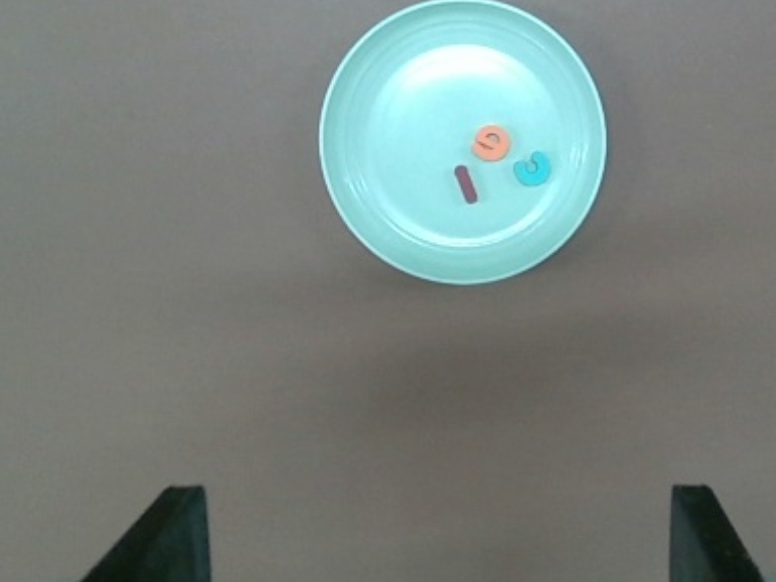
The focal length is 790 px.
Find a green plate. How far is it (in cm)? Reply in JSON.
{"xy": [447, 71], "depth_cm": 54.9}
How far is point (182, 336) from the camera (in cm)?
58.2
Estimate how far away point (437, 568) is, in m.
0.614
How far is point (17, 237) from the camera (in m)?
0.568
